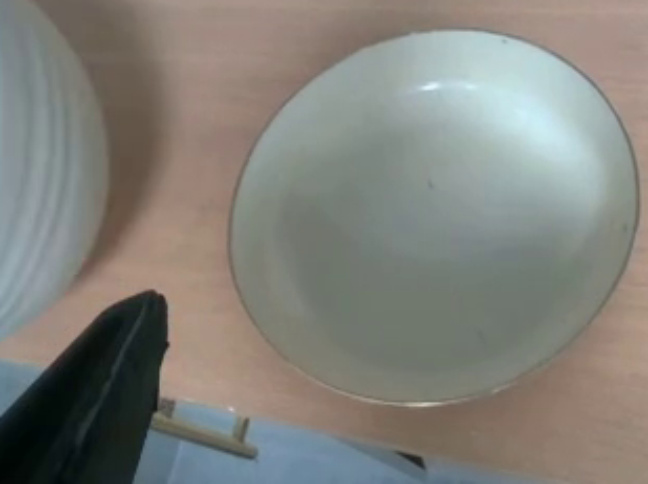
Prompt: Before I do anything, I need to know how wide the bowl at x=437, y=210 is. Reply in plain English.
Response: In reality, the bowl at x=437, y=210 is 6.1 inches wide.

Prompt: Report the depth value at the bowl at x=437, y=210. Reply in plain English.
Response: From the lens, the bowl at x=437, y=210 is about 11.3 inches away.

